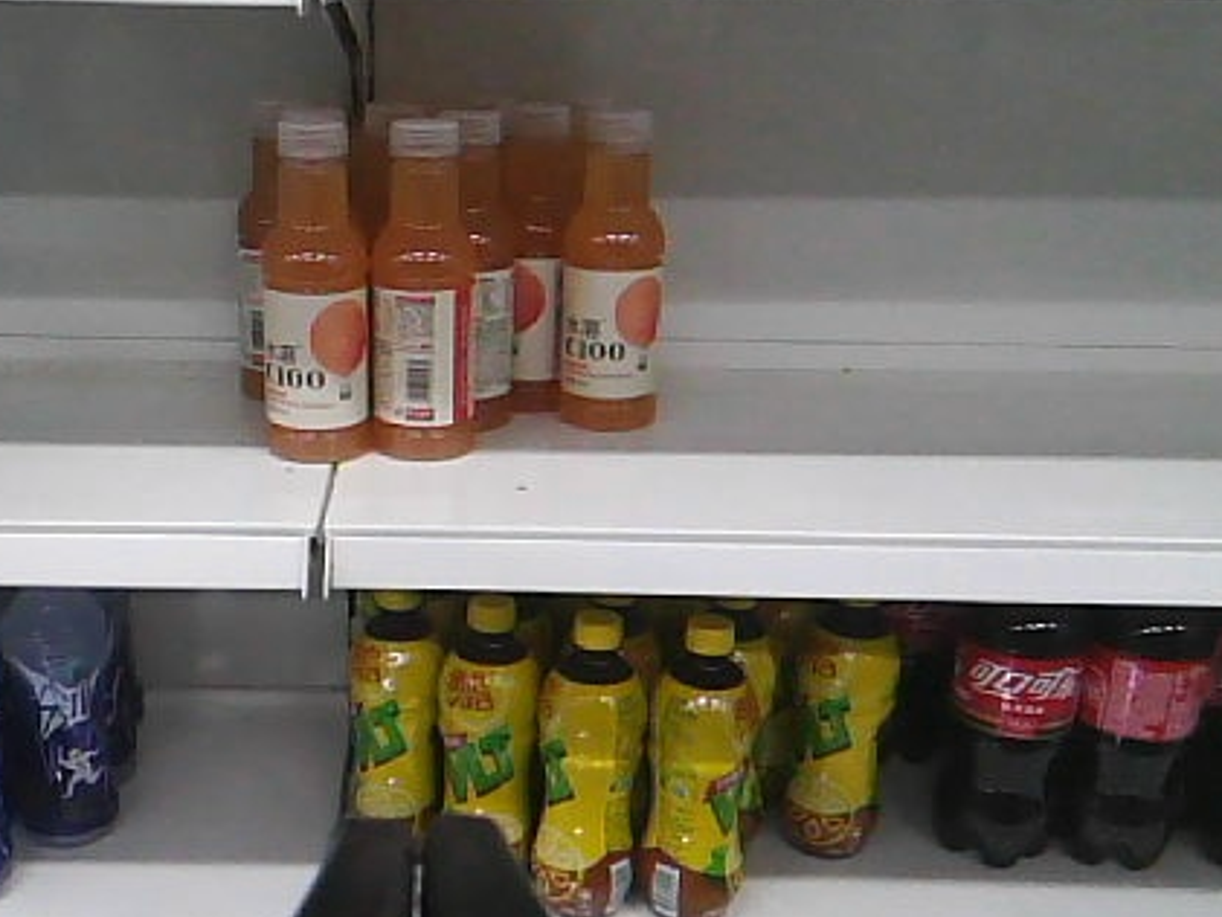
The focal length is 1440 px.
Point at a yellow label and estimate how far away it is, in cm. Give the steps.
Position in the image: (489, 697)
Edges: (445, 753), (532, 757)
Size in the image = sqrt((532 - 445)^2 + (757 - 753)^2) = 87 px
Actual size ≈ 5.7 cm
Depth = focal length * actual size / size in the image = 1440 * 5.7 / 87 = 94.3 cm
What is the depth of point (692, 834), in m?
0.92
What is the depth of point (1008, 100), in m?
1.02
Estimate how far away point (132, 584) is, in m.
0.79
